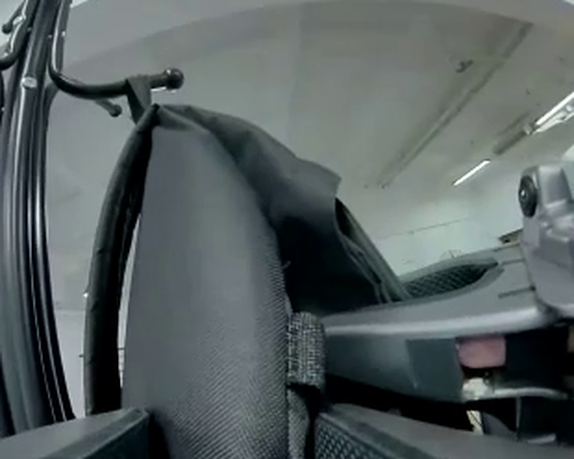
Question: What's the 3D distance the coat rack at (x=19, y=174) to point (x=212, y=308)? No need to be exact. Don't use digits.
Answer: Sixteen centimetres.

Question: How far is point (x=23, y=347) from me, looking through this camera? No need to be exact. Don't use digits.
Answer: Nine centimetres.

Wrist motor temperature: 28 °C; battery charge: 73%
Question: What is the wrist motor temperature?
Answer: 28 °C

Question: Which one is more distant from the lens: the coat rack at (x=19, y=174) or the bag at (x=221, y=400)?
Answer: The coat rack.

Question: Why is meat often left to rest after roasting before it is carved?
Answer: Resting helps the meat keep more of its juices when it is cut.

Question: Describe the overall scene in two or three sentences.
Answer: A dark grey fabric bag hangs by a loop from a black hook on a stand, filling the middle of the view. Grey mechanical parts are visible at the right and along the bottom edge. Behind them are pale walls and a ceiling with bright strip lights.

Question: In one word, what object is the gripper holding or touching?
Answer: Bag

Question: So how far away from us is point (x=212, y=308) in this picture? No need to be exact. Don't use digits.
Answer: Nine centimetres.

